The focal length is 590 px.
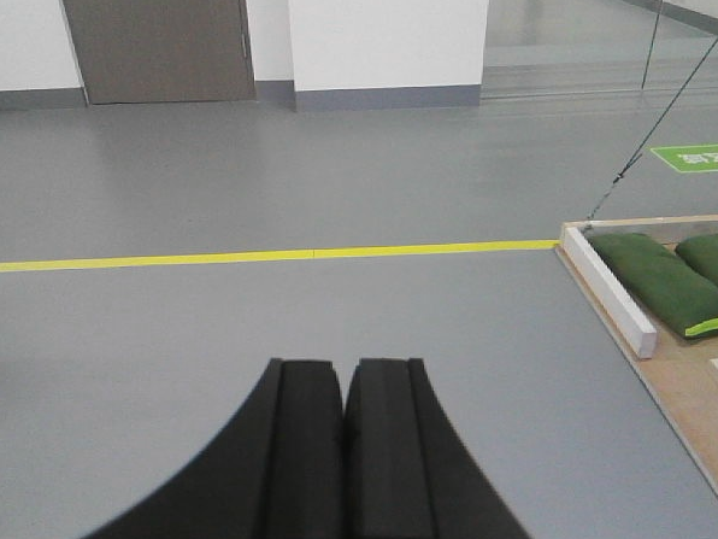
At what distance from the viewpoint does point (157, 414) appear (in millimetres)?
1323

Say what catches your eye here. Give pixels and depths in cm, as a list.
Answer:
- wooden platform [700, 408]: 128.6 cm
- white batten [610, 291]: 153.3 cm

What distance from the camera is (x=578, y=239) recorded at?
174.2cm

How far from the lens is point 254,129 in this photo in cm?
289.4

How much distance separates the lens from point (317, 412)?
0.379 feet

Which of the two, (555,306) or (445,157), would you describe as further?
(445,157)

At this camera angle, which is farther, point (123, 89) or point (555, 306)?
point (123, 89)

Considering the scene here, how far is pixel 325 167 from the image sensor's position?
97.36 inches

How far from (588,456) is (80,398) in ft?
3.636

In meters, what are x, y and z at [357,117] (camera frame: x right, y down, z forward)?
(-0.011, -0.772, 2.989)

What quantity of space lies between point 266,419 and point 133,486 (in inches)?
47.27

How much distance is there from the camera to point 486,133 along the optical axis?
9.037 feet

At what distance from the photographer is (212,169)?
2483 mm

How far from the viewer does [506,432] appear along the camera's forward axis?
1.260 metres

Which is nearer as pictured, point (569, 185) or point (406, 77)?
point (569, 185)

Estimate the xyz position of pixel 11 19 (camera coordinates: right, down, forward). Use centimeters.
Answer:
(-181.9, -130.6, 304.1)

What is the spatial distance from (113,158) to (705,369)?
93.29 inches

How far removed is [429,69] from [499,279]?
1.647 m
